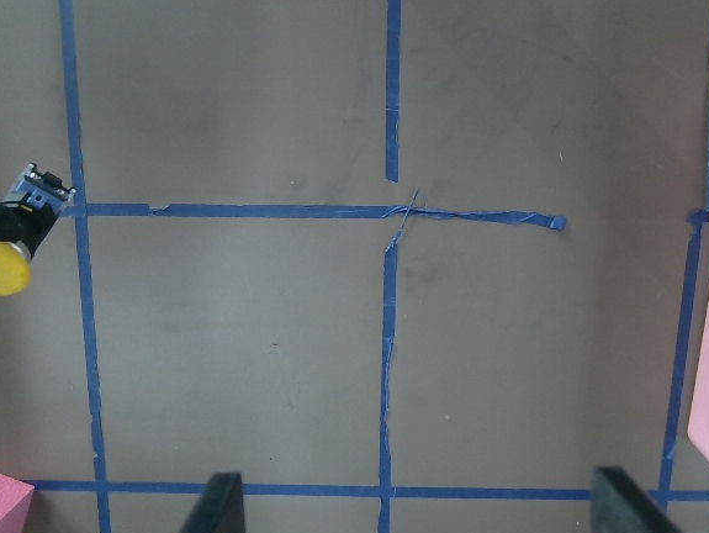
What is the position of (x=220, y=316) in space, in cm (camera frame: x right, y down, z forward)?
(-10.8, 4.0, 46.2)

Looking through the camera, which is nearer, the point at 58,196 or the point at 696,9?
the point at 58,196

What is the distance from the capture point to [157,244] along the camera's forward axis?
0.455m

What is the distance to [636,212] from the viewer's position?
1.425 feet

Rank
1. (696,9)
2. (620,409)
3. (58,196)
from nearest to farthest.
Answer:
(58,196) → (696,9) → (620,409)

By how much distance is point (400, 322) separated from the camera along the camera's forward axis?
45.7cm

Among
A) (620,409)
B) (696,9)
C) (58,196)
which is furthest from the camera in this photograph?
(620,409)

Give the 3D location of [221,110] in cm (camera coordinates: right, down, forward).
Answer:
(-10.0, -11.7, 43.5)

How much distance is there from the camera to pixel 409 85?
426mm

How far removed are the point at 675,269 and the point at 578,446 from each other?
162mm

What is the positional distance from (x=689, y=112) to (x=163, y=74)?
393 mm

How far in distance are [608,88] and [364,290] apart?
237 mm

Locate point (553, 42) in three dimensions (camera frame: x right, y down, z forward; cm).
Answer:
(14.5, -16.3, 41.7)

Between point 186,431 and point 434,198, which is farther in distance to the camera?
point 186,431

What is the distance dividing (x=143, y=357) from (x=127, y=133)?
17.7 cm

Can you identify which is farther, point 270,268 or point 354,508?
point 354,508

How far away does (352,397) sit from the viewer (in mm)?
469

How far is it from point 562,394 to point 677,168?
196 millimetres

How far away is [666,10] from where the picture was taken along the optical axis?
1.344ft

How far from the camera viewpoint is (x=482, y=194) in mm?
437

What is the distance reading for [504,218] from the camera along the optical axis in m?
0.439

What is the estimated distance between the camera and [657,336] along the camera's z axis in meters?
0.449

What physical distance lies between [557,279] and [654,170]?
0.108 m
